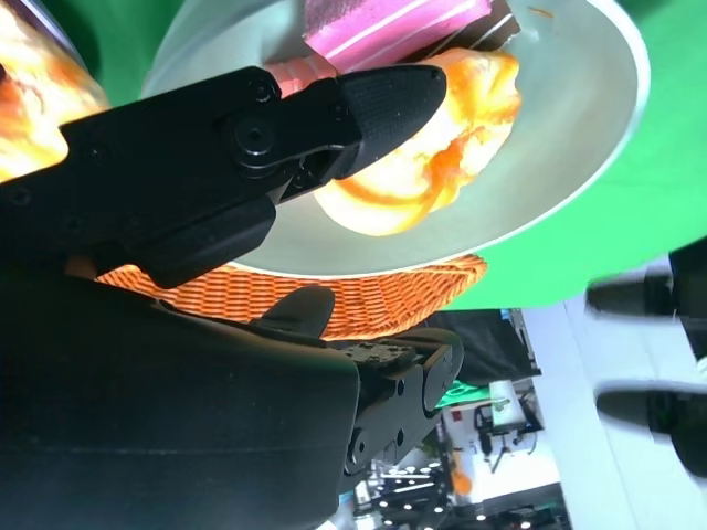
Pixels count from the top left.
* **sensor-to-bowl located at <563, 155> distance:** 8.4 in.
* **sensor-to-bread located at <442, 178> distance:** 7.4 in.
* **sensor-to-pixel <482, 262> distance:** 12.6 in.
